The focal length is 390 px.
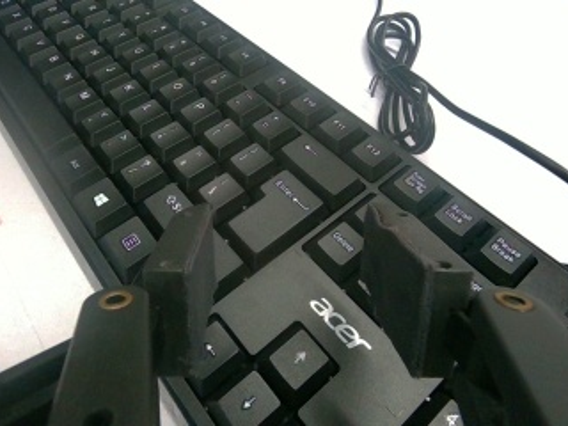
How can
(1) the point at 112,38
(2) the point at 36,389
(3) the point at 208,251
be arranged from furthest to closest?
(1) the point at 112,38, (3) the point at 208,251, (2) the point at 36,389

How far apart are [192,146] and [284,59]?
0.103 meters

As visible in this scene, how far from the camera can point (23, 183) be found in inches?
6.67

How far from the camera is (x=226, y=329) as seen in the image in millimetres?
123

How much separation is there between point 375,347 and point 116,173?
11.8cm

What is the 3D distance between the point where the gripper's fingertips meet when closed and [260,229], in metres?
0.027

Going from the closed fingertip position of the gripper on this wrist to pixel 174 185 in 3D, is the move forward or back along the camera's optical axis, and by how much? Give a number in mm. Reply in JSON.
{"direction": "forward", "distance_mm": 35}

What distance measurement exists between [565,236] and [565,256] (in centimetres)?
1.0

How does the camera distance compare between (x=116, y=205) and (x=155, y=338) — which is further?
(x=116, y=205)

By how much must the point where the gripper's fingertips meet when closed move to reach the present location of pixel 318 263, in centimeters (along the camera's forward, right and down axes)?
(2.4, 1.2, 1.1)

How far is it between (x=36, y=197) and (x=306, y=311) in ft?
0.428

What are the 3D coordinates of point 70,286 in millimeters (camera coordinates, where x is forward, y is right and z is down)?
(143, -83, 29)

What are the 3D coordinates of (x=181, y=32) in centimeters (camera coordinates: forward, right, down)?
(21.4, -5.8, -10.2)

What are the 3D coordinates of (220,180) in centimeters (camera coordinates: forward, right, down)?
(15.0, -2.5, -1.3)

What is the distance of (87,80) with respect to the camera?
18.9 cm

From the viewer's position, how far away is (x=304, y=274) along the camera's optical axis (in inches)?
5.29

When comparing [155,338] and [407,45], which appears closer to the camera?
[155,338]

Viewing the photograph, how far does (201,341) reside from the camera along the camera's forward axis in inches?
3.19

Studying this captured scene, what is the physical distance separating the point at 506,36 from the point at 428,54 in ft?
0.200

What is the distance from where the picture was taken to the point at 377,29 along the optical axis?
24.9 cm

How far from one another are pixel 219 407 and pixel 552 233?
0.155 metres

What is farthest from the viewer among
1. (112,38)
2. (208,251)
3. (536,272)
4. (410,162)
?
(112,38)

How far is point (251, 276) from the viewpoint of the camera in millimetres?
134

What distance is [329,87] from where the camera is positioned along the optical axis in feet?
0.725

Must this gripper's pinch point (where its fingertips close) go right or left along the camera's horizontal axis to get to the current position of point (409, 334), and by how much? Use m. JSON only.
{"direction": "right", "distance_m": 0.025}

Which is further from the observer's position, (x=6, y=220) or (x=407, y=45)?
(x=407, y=45)

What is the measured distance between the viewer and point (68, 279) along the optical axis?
0.144 metres
